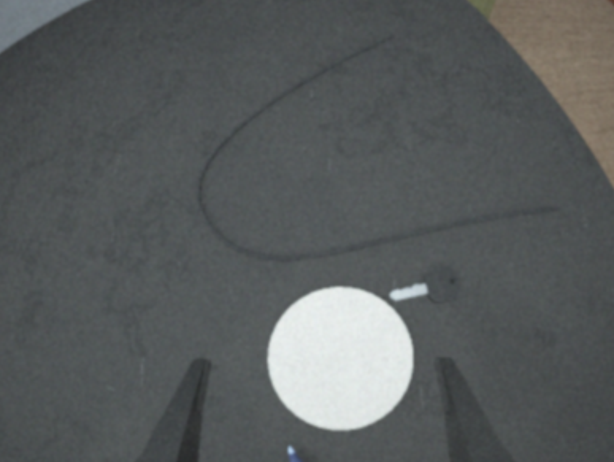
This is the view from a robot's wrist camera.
Question: how far is the key @ 433,286 from the spot at pixel 557,207 in real life
Answer: About 0.143m.

Question: depth of the key @ 433,286
Answer: About 0.247m.

Question: is the spot at pixel 181,113 nearer to camera compared to the coaster @ 340,358
(yes/no)
Answer: No.

Question: In three-dimensional space, how far apart are the spot at pixel 305,257 and the coaster @ 340,358?
Answer: About 0.076m.

Question: Say the depth of the spot at pixel 180,70.
Answer: About 0.363m.

Question: Judging from the image, how far is the spot at pixel 538,202 from the spot at pixel 181,113?
Answer: About 0.346m.

Question: Please give distance of the spot at pixel 497,223 from the spot at pixel 473,327.
Answer: About 0.090m.

